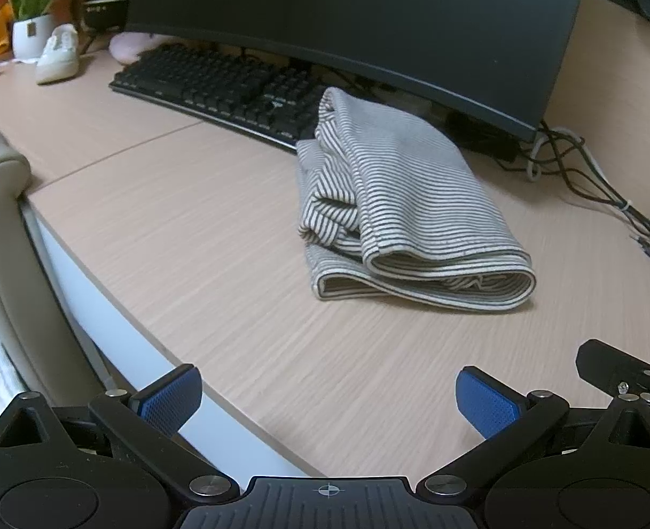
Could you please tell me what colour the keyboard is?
The keyboard is black.
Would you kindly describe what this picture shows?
A folded striped cloth item lies on a light wood-look desk near a keyboard and a monitor, with a white shoe and a potted plant in the background and a gripper with blue pads in the foreground.
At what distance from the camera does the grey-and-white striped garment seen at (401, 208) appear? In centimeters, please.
It's about 24.3 cm away.
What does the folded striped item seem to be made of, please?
It seems to be made of soft woven or knitted fabric.
